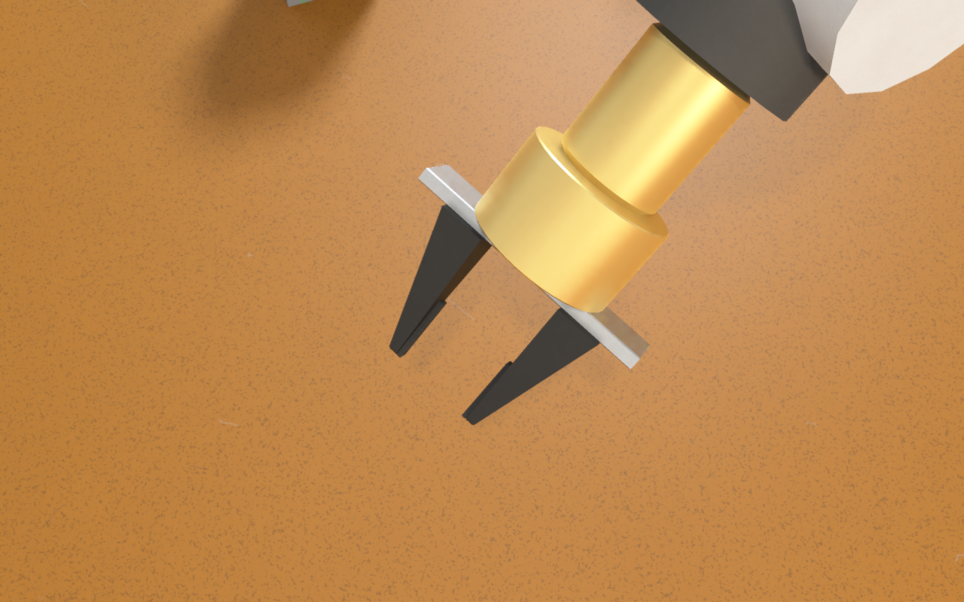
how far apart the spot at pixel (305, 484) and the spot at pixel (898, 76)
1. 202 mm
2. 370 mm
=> 2
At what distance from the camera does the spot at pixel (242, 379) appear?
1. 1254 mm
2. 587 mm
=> 2
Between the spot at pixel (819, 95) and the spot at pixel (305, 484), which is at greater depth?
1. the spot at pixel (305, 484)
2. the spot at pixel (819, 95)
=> 2
